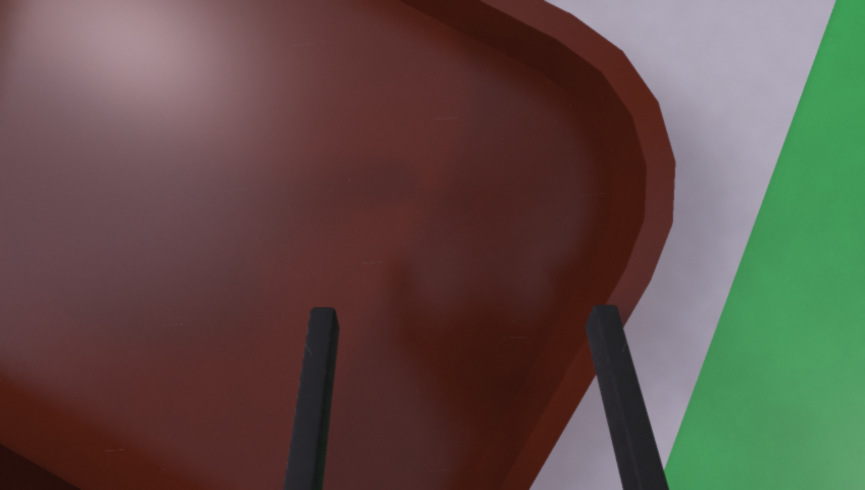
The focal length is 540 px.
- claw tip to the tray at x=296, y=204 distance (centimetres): 7.8
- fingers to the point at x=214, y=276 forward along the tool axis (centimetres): 4.1
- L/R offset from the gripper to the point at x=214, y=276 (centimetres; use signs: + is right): -8.1
